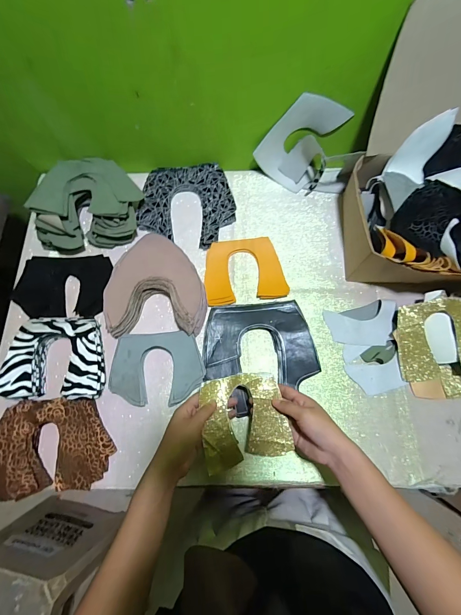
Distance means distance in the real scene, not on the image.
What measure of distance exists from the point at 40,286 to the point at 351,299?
0.575 metres

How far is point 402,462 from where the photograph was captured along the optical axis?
45.9cm

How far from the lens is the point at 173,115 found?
518 millimetres

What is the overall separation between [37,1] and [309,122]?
41.7cm

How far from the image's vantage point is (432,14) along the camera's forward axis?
370 millimetres

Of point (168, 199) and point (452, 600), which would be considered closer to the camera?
point (452, 600)

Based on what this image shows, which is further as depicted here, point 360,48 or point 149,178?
point 149,178

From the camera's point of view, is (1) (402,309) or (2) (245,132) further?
(2) (245,132)

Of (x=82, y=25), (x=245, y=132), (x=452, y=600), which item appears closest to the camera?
(x=452, y=600)

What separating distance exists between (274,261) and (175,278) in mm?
191

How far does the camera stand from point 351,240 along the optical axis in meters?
0.529

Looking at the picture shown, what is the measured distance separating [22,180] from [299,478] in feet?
2.590

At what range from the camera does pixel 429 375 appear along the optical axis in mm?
487

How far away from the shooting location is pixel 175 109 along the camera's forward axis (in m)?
0.508

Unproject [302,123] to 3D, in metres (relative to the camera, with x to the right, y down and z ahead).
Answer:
(0.128, -0.327, 0.525)

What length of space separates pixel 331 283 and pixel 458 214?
0.211 m

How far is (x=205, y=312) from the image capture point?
0.535 metres

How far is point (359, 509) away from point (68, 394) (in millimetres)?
439

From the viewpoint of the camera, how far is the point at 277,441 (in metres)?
0.435

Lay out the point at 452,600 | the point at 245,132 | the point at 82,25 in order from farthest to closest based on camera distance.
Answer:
the point at 245,132
the point at 82,25
the point at 452,600

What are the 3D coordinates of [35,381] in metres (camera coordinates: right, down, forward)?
(-0.317, 0.120, 0.481)

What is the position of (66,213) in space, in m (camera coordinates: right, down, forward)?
(-0.301, -0.172, 0.543)

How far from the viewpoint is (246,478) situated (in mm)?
462
